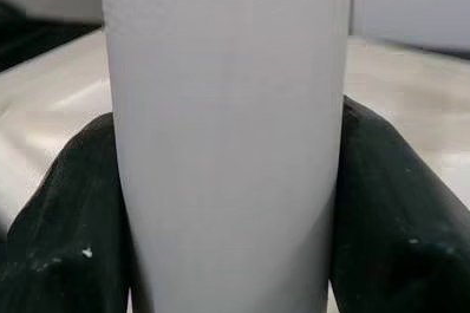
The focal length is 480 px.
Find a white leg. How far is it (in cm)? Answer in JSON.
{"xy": [221, 69], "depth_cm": 5.9}
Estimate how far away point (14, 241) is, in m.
0.06
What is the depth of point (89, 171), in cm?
6.9
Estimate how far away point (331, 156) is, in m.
0.07
